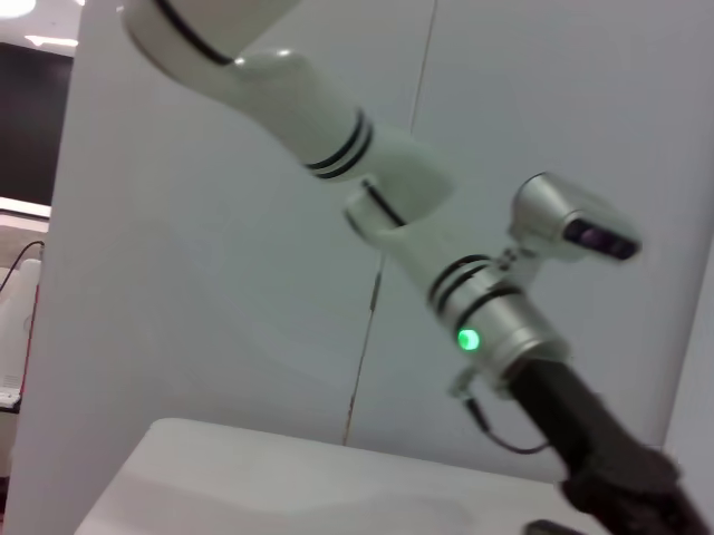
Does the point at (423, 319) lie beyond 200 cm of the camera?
No.
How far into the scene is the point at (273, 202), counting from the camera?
Approx. 74.1 cm.
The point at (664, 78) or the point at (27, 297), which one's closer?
The point at (664, 78).
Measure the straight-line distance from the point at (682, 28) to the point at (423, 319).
Approx. 43.5 cm.
